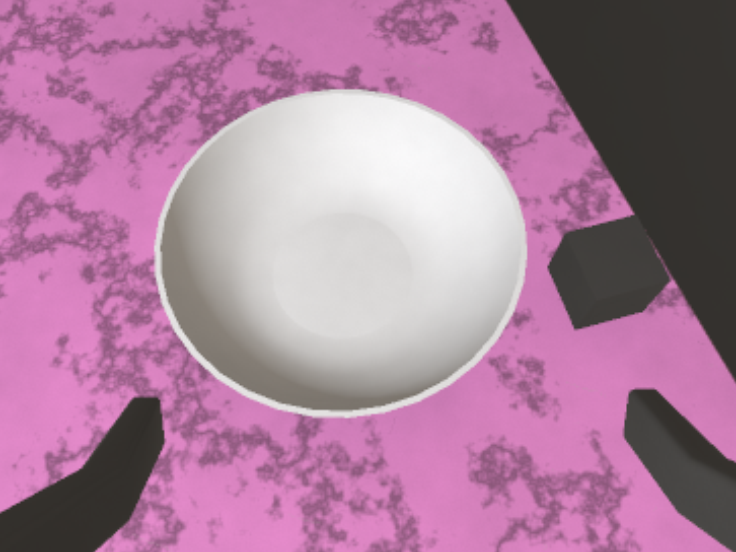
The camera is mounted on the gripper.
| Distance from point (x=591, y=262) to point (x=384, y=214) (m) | 0.12 |
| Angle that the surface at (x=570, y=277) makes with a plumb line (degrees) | 0 |
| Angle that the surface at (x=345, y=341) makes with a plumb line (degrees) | 86 |
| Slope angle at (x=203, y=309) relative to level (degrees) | 49 |
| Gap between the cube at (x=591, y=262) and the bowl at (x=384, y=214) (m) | 0.02 |
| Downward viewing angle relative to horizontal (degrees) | 64 |
